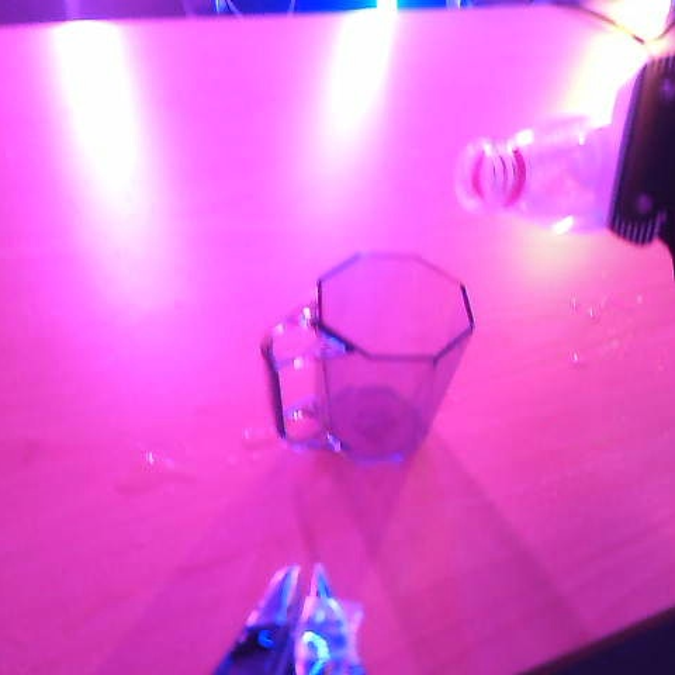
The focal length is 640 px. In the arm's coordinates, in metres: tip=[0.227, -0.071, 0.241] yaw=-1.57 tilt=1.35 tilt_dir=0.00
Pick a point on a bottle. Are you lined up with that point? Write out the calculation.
Bottle: pixel (549, 175)
Going straight down, the gripper lands: below the picture
Offset right in the picture: about 0.094 m
Offset up in the picture: about 0.234 m
Picture right, in the arm's axes = (cos(yaw), sin(yaw)) = (cos(-1.57), sin(-1.57)) = (0.001, -1.000)
Picture up, in the arm's axes = (-sin(yaw), cos(yaw)) = (1.000, 0.001)
Move = offset right * picture right + offset up * picture up = 0.094 * (0.001, -1.000) + 0.234 * (1.000, 0.001) = (0.234, -0.094) m
New position = tip + move = (0.227, -0.071) + (0.234, -0.094) = (0.461, -0.165) m
Distance to move = sqrt(0.234^2 + (-0.094)^2) = 0.252 m
Lined up (within 0.02 m)? 0.252 >= 0.02, so no
